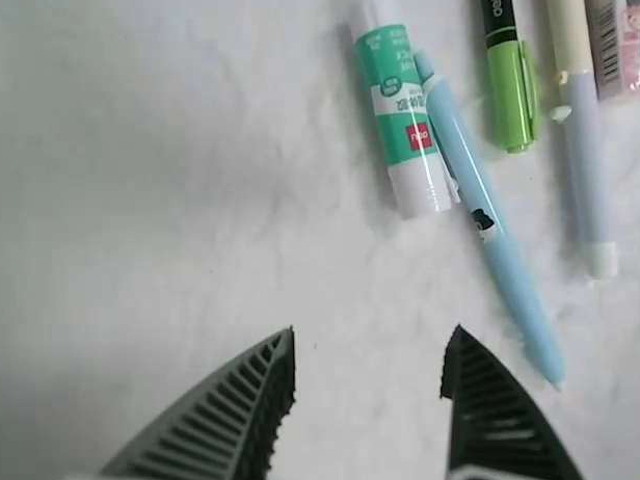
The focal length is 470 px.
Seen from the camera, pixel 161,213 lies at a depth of 17 centimeters.
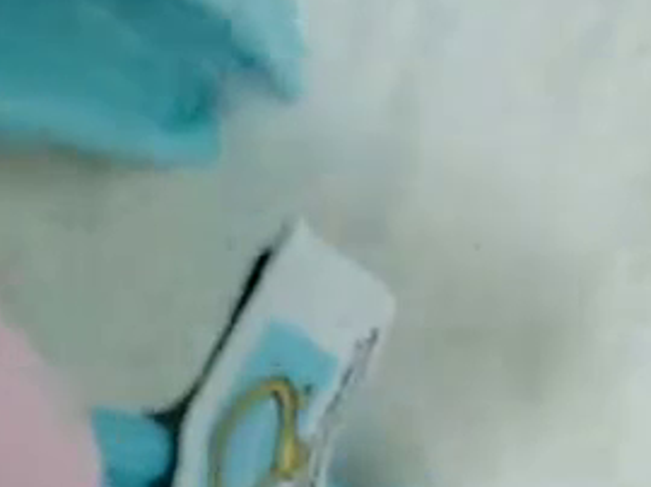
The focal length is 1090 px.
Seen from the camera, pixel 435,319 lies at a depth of 19 centimeters.
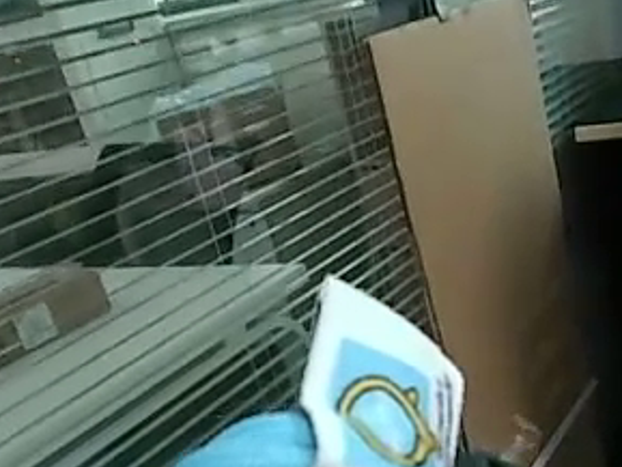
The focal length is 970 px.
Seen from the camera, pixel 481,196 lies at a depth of 136 centimeters.
